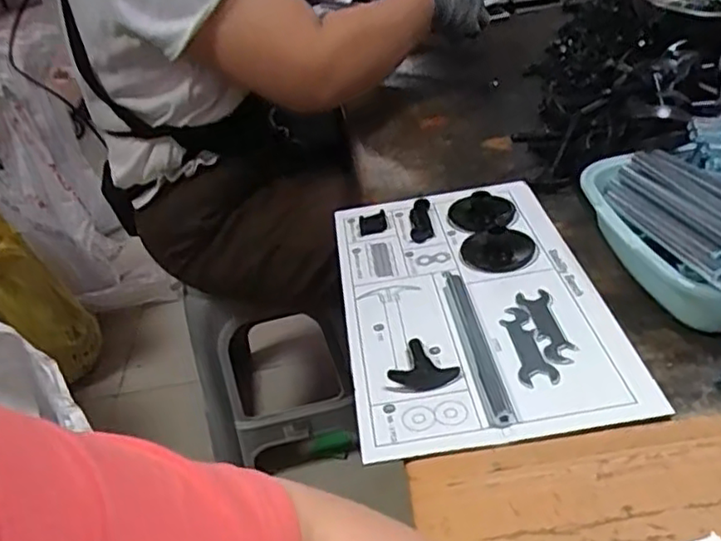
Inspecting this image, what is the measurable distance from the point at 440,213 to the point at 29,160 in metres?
2.164

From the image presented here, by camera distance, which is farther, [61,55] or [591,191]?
[61,55]

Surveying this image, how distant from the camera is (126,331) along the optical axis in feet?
6.496

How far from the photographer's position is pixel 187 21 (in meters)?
0.783

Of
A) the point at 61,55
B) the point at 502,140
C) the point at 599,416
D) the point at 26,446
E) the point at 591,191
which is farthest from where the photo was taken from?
the point at 61,55

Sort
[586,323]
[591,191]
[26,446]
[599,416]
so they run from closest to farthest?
[26,446] → [599,416] → [586,323] → [591,191]

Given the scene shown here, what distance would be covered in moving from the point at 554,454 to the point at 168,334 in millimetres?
1642

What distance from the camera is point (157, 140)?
3.136 feet

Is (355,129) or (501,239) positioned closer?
(501,239)

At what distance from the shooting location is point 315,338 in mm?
1690

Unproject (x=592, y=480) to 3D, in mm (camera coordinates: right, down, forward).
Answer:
(152, 138, 432)

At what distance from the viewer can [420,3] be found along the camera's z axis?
35.69 inches

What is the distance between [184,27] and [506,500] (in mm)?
650

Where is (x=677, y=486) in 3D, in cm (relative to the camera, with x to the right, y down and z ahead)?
(20.2, 13.8, 42.0)

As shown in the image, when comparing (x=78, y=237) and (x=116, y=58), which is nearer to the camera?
(x=116, y=58)

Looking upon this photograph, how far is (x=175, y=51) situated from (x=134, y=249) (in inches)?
68.06

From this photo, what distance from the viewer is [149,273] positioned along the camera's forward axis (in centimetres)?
211.5

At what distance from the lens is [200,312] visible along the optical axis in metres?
1.200

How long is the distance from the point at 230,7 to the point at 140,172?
0.328 metres

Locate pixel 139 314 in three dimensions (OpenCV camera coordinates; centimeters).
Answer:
(-69.1, 13.9, 205.8)

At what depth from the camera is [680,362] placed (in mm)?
513

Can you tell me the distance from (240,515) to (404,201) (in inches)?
20.93

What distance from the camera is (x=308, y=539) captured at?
0.269 meters
